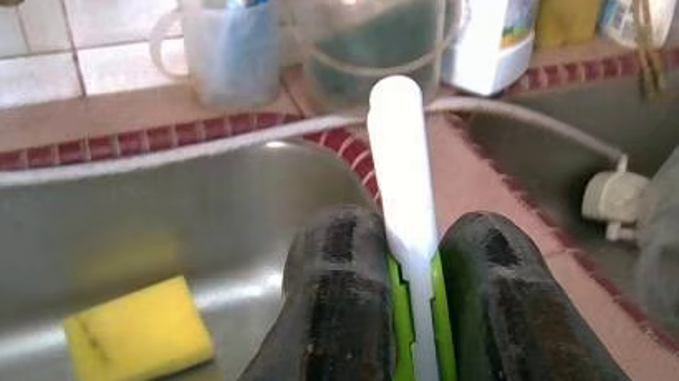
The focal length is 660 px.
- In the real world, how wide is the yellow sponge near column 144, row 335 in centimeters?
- 9.0 centimeters
